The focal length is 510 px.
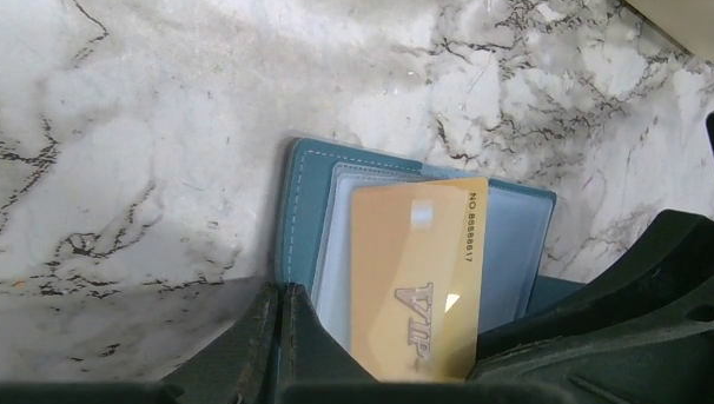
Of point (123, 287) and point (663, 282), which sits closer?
point (123, 287)

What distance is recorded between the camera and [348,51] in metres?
0.15

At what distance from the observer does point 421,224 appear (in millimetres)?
171

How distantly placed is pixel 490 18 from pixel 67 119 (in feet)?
0.50

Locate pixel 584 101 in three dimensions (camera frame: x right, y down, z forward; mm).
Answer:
(111, -49, 264)

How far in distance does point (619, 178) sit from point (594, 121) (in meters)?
0.06

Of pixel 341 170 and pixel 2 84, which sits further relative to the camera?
pixel 341 170

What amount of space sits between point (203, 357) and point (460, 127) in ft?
0.47

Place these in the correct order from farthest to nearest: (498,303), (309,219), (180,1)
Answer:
(498,303) > (309,219) > (180,1)

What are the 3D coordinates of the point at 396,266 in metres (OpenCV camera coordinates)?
(0.013, 0.022, 0.170)

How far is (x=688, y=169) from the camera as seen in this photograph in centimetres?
40.1

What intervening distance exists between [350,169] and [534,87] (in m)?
0.11

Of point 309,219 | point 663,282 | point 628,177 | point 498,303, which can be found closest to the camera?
point 309,219

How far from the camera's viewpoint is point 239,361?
0.08 meters

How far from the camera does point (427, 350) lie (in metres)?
0.18

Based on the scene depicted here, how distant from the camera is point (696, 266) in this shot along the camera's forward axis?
0.21 m

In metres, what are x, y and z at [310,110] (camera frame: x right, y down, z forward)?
(-0.014, -0.026, 0.149)

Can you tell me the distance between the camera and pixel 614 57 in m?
0.28

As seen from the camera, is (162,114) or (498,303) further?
(498,303)

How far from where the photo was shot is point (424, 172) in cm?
18.8

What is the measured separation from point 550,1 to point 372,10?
10.3cm

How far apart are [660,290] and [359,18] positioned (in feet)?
0.50

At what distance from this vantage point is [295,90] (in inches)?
5.67
